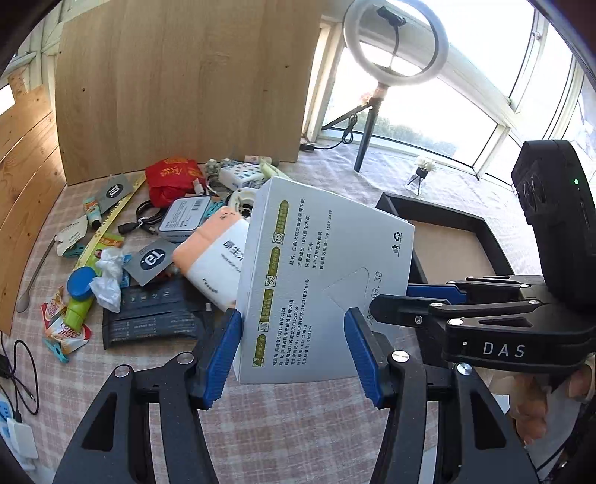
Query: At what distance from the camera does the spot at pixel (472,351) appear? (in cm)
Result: 7.3
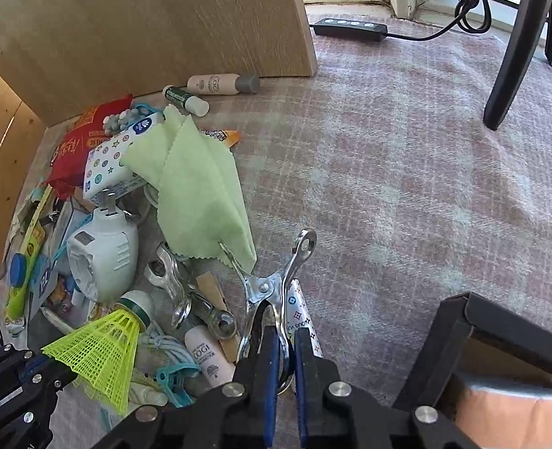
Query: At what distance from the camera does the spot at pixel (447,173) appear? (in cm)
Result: 15.6
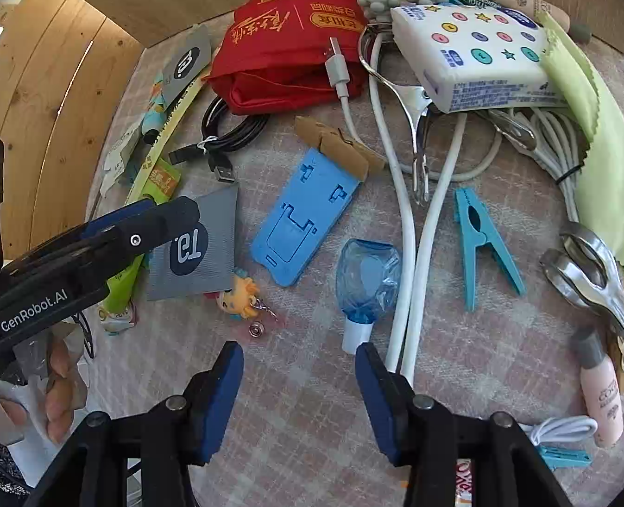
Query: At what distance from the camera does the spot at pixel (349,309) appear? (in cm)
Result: 13.2
